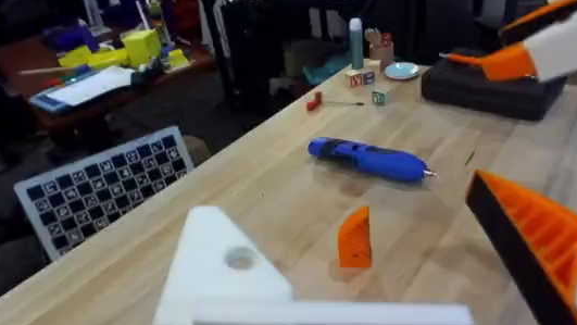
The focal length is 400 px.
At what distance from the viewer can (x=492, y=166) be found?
63.4 centimetres

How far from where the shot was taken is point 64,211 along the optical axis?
4.939ft

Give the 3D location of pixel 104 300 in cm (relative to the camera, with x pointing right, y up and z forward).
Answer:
(-24.2, -18.2, 52.0)

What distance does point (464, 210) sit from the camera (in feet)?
1.846

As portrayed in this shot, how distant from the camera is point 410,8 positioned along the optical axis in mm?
1625

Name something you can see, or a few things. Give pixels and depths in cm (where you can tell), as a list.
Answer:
- black case (487,85)
- orange wedge (536,239)
- blue screwdriver (367,159): 64.2 cm
- empty holder (228,273)

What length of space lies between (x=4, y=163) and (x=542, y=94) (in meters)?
3.151

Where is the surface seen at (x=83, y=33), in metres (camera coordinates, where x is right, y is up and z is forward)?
(-0.967, 0.609, 1.863)

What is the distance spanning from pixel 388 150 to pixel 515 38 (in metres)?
0.270

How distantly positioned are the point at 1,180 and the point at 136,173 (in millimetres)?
512

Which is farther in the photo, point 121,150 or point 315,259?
point 121,150

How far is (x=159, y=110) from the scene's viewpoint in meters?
3.171

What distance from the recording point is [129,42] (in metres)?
1.607

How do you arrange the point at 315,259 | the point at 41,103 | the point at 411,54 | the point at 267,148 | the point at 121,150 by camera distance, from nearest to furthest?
1. the point at 315,259
2. the point at 267,148
3. the point at 41,103
4. the point at 121,150
5. the point at 411,54

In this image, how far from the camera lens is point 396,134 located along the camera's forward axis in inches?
29.77

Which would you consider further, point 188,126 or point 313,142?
point 188,126

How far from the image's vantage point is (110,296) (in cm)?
52.6

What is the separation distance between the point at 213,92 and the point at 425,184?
288.5 cm
